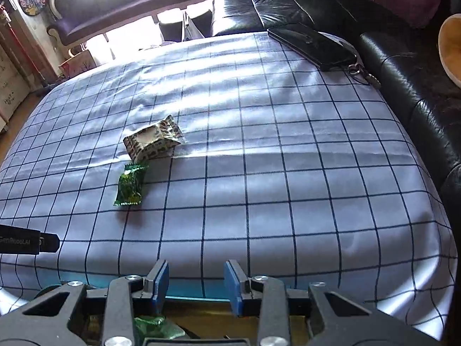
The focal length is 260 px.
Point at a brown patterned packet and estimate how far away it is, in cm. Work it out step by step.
Location: (154, 143)
Endpoints: (128, 153), (179, 128)
Apparent size = sqrt((179 - 128)^2 + (153 - 128)^2) = 57 px
Real size ≈ 6.9 cm
Depth = focal length * real size / apparent size = 260 * 6.9 / 57 = 31.5 cm
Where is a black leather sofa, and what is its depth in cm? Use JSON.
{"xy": [407, 79], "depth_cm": 62.3}
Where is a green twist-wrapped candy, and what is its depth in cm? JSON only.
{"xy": [130, 185], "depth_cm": 27.6}
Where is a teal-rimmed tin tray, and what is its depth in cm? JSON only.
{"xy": [188, 292], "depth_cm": 23.0}
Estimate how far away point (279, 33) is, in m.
0.385
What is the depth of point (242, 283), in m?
0.098
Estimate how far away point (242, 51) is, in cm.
38.9
